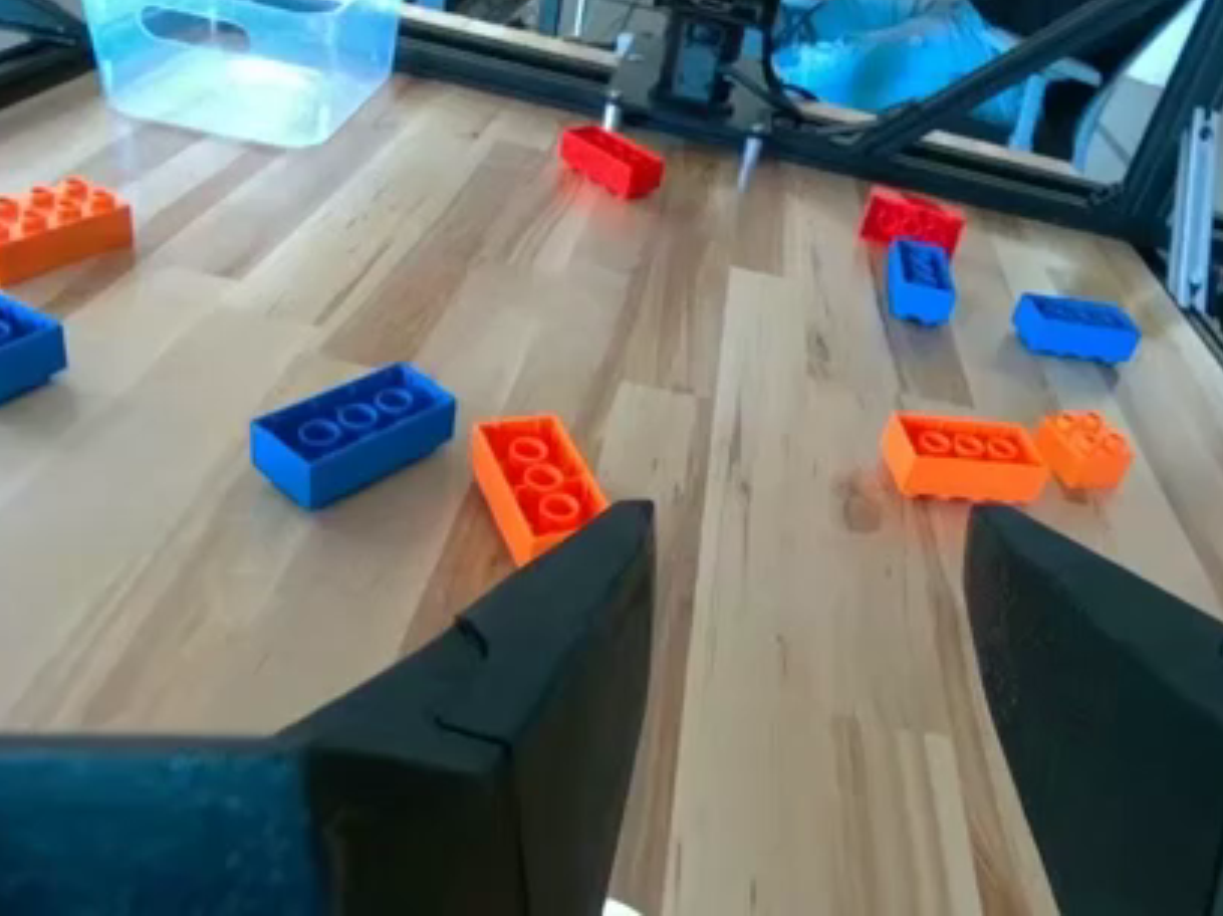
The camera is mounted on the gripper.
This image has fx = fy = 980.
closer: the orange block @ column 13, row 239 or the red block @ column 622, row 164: the orange block
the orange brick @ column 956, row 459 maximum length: 0.072 m
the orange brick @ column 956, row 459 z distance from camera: 0.419 m
